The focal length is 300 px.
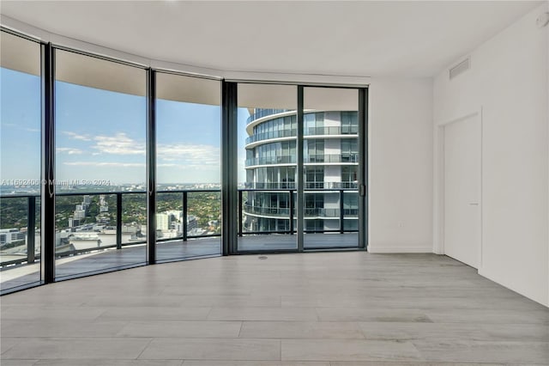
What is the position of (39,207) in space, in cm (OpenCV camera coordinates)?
(-266, 28, 340)

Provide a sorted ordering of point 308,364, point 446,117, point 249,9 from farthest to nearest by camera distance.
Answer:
1. point 446,117
2. point 249,9
3. point 308,364

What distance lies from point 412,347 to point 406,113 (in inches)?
149

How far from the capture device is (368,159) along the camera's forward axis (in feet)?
16.1

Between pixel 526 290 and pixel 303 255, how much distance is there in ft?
8.74

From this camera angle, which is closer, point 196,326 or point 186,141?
point 196,326

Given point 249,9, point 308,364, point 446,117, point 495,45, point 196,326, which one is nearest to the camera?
point 308,364

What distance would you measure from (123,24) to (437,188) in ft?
15.7

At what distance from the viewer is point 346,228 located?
6078mm

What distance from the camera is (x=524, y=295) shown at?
300cm

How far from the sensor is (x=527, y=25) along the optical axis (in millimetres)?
3006

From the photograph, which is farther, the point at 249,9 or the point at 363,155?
the point at 363,155

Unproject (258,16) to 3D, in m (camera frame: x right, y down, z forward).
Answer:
(-0.16, -1.66, 3.02)

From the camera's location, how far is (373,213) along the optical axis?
191 inches

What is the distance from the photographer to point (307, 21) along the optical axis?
308cm

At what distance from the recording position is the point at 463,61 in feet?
13.2

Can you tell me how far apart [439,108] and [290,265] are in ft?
10.9

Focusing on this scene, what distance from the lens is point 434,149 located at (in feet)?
15.7

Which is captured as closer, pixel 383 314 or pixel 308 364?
pixel 308 364

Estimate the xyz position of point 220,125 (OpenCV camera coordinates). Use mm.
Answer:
(-824, -890, 4625)

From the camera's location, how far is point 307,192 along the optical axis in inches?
202

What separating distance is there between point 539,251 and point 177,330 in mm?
3351

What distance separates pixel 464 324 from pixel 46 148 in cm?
445
